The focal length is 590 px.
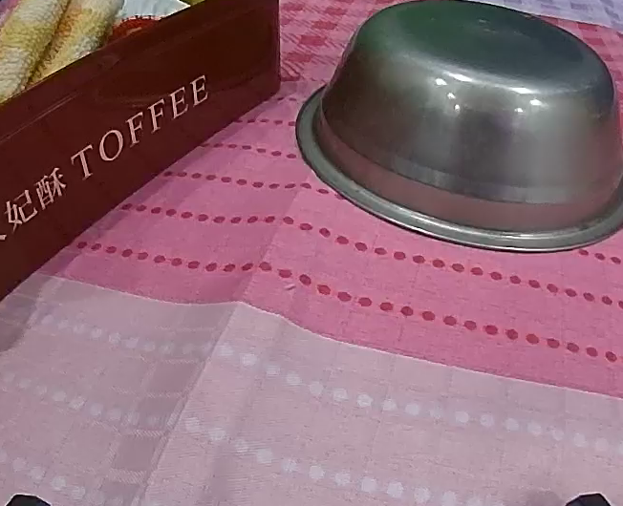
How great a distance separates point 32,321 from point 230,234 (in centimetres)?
5.9

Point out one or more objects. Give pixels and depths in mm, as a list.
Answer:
- upturned steel bowl [470,134]: 161 mm

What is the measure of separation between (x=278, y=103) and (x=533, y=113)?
4.11 inches

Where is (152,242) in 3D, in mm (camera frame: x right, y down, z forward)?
(-45, -3, 164)

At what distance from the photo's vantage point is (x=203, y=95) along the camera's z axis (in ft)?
0.64

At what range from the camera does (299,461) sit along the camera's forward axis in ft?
0.37

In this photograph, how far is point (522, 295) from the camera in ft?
0.48

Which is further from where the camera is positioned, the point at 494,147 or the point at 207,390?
the point at 494,147

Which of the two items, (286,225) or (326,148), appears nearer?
(286,225)

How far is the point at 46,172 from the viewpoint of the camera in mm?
147

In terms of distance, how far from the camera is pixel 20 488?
0.10m

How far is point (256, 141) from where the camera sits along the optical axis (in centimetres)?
20.5

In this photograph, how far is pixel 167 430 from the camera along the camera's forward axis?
0.385ft

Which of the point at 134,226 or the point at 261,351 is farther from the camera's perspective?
the point at 134,226

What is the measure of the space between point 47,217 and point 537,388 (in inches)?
5.27

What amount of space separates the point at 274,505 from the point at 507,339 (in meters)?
0.07

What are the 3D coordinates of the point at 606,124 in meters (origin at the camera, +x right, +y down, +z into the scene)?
(0.091, -0.042, 0.166)

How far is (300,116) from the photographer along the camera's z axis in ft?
0.70
